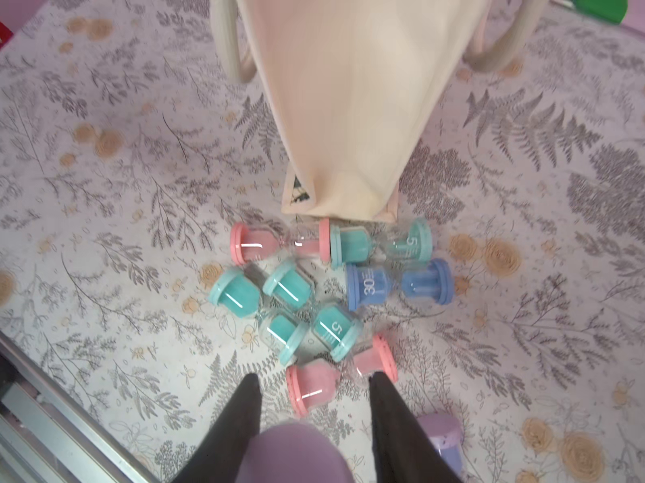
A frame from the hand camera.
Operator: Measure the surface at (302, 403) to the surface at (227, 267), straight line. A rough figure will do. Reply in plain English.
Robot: Measured in 3D, the distance from the surface at (302, 403) to the surface at (227, 267) is 0.16 meters.
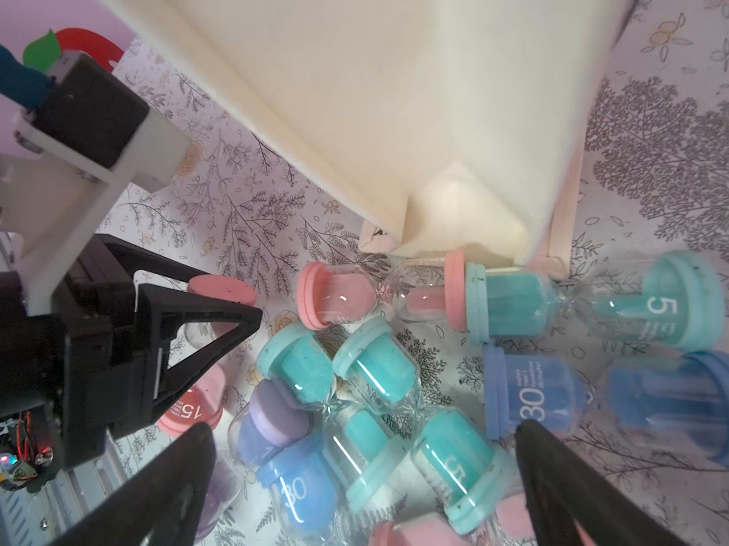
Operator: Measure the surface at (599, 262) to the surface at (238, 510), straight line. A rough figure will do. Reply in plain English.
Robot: Measured in 3D, the distance from the surface at (599, 262) to the surface at (238, 510) is 0.29 meters.
